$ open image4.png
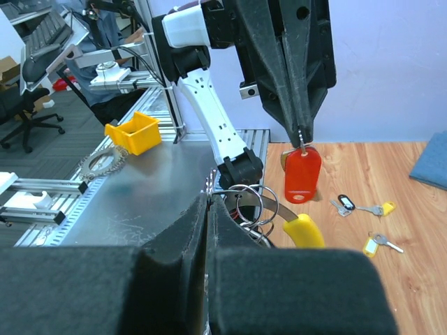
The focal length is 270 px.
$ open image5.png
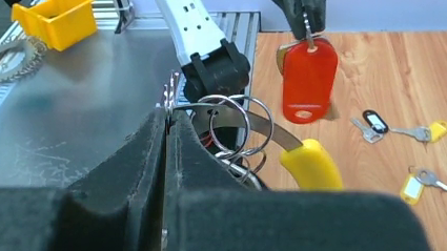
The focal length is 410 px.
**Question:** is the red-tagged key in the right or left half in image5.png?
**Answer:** Right

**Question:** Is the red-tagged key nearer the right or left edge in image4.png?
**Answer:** Right

